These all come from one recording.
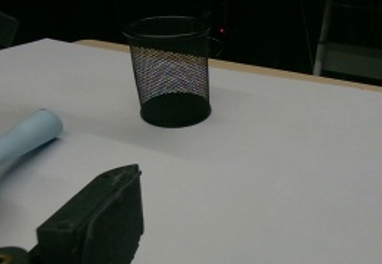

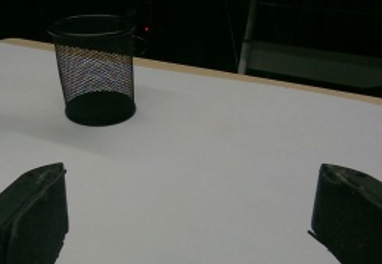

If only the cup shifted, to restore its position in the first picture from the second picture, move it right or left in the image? right
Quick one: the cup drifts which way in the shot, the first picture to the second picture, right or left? left
